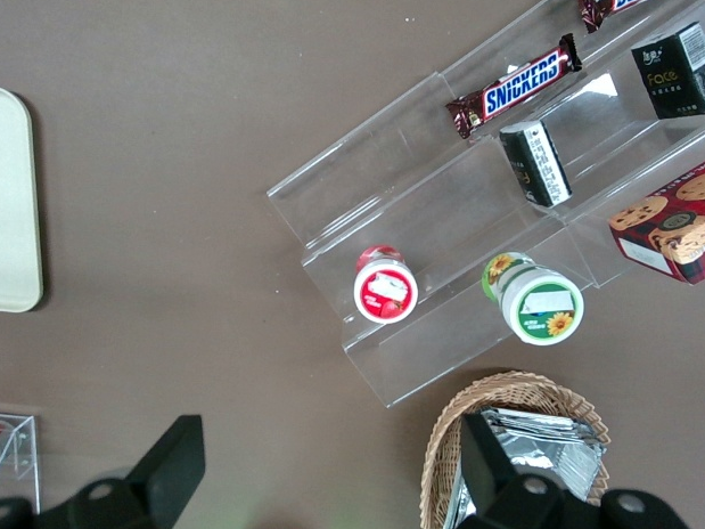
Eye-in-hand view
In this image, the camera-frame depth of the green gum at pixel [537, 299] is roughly 31.1 cm.
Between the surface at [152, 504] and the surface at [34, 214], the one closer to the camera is the surface at [152, 504].
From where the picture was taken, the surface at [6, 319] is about 56.8 cm away.
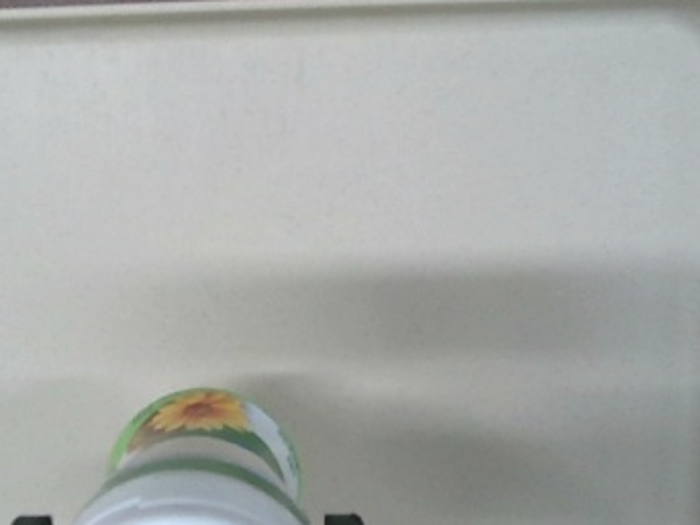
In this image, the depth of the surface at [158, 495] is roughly 13.0 cm.
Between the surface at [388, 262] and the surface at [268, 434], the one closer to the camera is the surface at [268, 434].
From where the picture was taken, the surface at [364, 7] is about 25.6 cm away.
